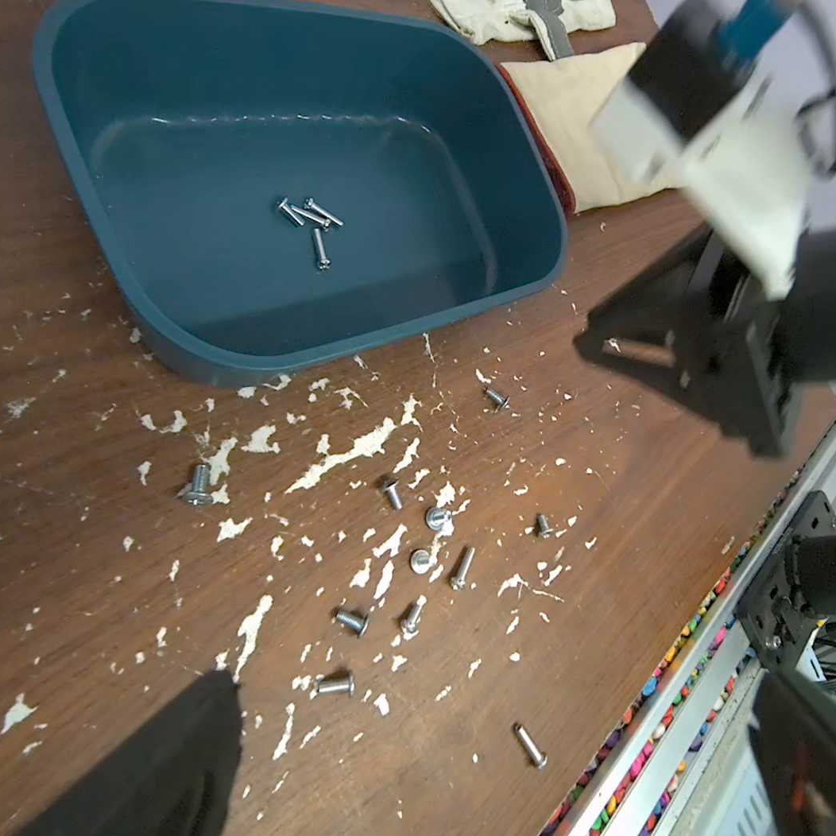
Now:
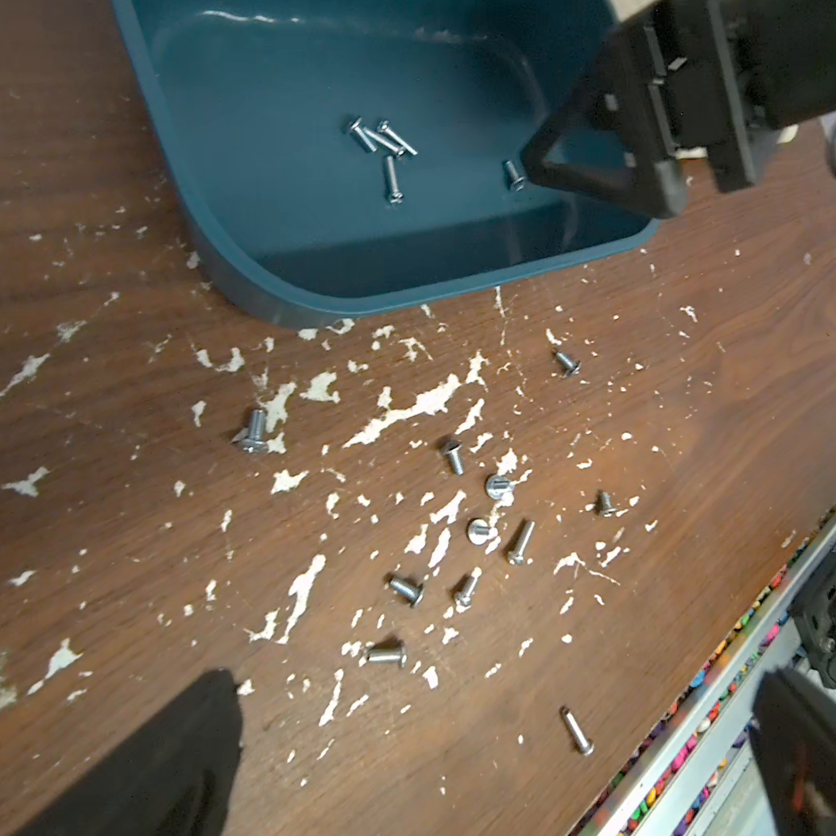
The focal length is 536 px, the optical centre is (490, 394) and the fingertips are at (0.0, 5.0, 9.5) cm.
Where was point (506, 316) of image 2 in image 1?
[436, 361]
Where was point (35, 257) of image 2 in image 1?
out of view
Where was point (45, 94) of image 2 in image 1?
out of view
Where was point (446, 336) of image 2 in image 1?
[379, 384]
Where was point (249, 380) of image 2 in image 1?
[192, 438]
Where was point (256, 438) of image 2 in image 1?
[200, 491]
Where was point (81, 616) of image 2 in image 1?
[35, 671]
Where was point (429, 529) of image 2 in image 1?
[373, 563]
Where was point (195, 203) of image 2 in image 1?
[130, 284]
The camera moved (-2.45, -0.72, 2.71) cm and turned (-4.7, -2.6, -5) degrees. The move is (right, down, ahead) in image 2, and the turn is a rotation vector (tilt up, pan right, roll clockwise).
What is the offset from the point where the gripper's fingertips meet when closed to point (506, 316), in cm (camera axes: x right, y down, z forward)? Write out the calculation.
Match in image 1: (436, 361)
Lens distortion: small
Without the rotation = (436, 361) rotated by (4.7, 2.6, 5) degrees = (465, 313)
Disparity in x = 465 − 506 = -41 px
Pixels from centre = 465 − 490 = -25 px
Depth = (focal length × move right − pixels from centre × move ahead) ÷ disparity = (536 × (-2.45) − (-25) × 2.71) ÷ (-41) = (-1313.2 − (-67.75)) ÷ (-41) = -1245.45 ÷ (-41) = 30.4 cm
Right of the camera ≈ 0.9 cm
Down from the camera ≈ -4.1 cm
Offset = (right, down, depth) − fingertips = (0.9, -4.1, 30.4) − (0.0, 5.0, 9.5) = (0.9, -9.1, 20.9) cm
Between the fingers? no
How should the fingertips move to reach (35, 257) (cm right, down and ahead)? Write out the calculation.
Match in image 1: out of view, so can't triangulate
Depth by eye ≈ 19.2 cm
Right of the camera ≈ -16.4 cm
Down from the camera ≈ -4.6 cm
Offset = (right, down, depth) − fingertips = (-16.4, -4.6, 19.2) − (0.0, 5.0, 9.5) = (-16.4, -9.6, 9.7) cm
Between the fingers? no
